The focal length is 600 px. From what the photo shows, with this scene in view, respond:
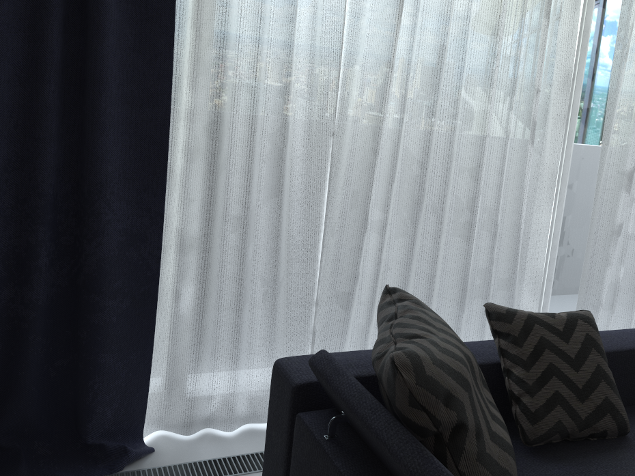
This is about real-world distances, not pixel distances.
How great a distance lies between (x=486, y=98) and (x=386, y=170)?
509 mm

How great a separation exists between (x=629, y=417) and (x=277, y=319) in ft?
4.01

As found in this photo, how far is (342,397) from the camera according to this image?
1.38 meters

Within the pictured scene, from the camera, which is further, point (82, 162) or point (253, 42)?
point (253, 42)

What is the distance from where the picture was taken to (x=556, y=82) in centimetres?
255

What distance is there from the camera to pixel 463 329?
266 centimetres

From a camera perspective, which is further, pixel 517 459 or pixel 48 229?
pixel 48 229

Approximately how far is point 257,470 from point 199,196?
93 centimetres

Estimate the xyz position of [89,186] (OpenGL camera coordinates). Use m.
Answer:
(-0.69, 0.16, -1.82)

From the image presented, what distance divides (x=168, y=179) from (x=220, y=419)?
2.99ft

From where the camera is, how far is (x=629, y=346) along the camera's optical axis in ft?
6.93

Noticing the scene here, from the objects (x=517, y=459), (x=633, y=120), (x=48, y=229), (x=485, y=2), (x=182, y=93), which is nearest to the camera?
(x=517, y=459)

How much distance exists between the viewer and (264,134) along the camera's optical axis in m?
2.11

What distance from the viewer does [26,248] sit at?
1.81 m

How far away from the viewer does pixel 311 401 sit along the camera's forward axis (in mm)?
1629

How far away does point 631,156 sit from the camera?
2.68 metres

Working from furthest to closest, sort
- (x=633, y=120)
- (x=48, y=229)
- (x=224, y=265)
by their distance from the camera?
(x=633, y=120) > (x=224, y=265) > (x=48, y=229)

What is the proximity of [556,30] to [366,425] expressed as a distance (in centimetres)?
193

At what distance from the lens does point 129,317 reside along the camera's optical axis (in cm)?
199

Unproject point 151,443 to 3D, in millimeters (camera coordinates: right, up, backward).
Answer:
(-578, -711, -2178)

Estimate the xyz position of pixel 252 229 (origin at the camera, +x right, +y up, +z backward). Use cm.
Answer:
(-23, 3, -217)

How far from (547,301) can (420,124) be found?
1171 millimetres
